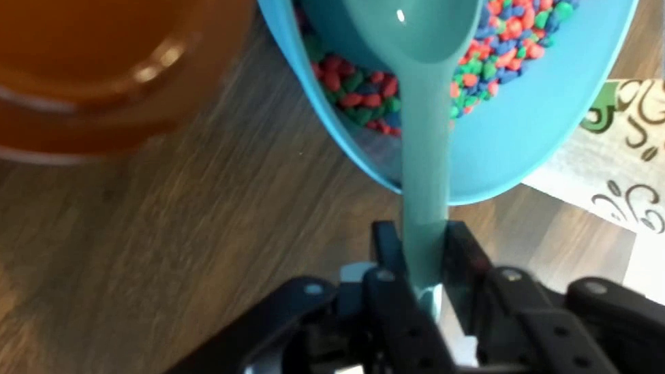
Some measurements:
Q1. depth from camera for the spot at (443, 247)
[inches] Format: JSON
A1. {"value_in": 6.3}

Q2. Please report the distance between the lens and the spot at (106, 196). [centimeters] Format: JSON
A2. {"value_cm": 16.5}

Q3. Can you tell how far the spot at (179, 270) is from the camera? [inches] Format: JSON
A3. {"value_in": 7.4}

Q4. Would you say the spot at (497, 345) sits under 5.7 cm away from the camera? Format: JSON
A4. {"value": false}

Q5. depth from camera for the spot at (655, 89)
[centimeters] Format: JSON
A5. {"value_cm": 23.3}

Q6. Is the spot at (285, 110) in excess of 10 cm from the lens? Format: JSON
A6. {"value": true}

